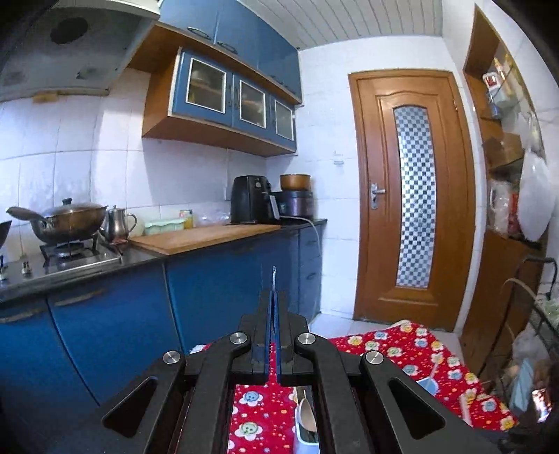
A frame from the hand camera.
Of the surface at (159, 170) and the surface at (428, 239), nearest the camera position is the surface at (159, 170).
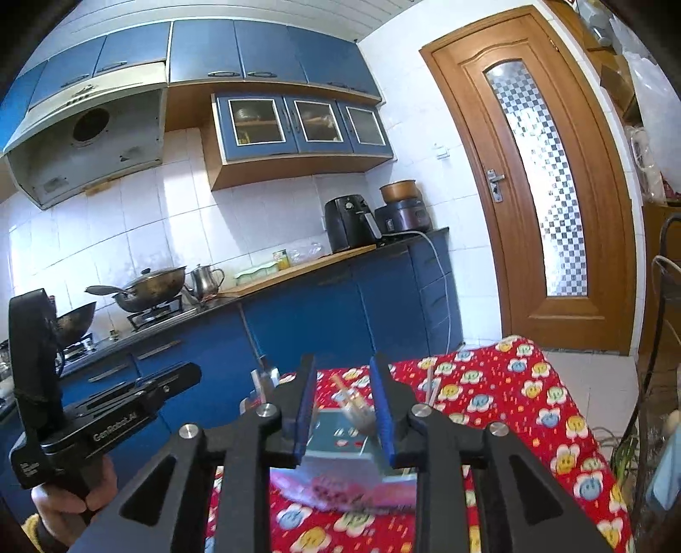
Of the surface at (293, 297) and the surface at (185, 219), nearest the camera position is the surface at (293, 297).
